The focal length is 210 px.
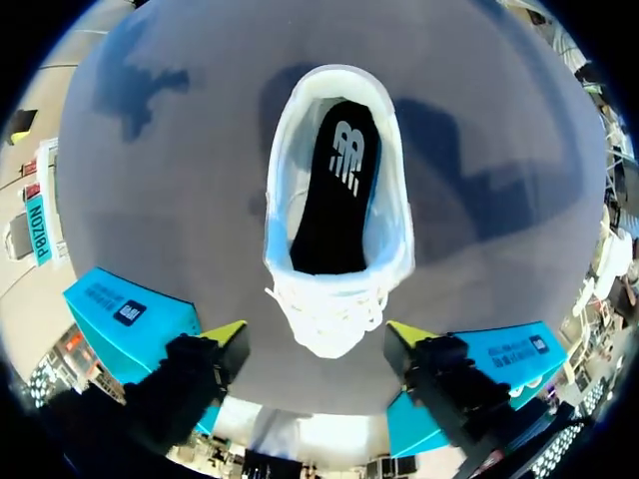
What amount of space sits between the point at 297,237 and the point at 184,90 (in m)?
0.242

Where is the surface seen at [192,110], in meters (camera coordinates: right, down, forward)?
(-0.152, -0.163, 0.183)

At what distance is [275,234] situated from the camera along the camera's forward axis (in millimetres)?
124

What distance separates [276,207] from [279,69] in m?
0.167

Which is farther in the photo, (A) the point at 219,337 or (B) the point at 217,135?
(B) the point at 217,135

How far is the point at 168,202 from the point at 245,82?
0.182 meters

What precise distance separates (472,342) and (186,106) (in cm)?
54.0

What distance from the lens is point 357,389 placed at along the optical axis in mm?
347

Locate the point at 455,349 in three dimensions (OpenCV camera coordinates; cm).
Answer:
(5.3, 4.0, 6.1)

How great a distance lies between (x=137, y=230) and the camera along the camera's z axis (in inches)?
9.93

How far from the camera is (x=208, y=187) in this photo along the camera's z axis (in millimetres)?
220

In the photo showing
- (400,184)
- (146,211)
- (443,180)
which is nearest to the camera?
(400,184)

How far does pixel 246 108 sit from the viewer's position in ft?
0.602

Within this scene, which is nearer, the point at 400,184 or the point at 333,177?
the point at 400,184

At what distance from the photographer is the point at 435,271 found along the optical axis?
0.779ft

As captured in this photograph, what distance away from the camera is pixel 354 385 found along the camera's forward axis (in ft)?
1.119

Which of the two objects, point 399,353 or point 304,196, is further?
point 304,196

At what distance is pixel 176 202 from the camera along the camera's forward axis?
0.754 ft

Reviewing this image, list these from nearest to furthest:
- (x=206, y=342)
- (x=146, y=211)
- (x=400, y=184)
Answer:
(x=206, y=342) → (x=400, y=184) → (x=146, y=211)

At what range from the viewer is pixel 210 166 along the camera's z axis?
210mm

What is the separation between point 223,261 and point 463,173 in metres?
0.315

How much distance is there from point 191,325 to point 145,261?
13.7 cm

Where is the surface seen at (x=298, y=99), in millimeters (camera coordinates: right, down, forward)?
(-11, -80, 96)
